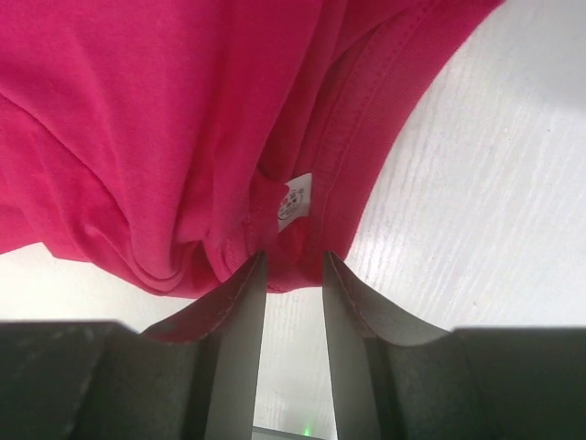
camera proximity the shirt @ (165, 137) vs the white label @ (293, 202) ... The shirt
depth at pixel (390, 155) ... 149 mm
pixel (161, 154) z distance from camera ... 126 mm
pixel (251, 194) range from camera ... 143 mm
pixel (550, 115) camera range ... 130 mm
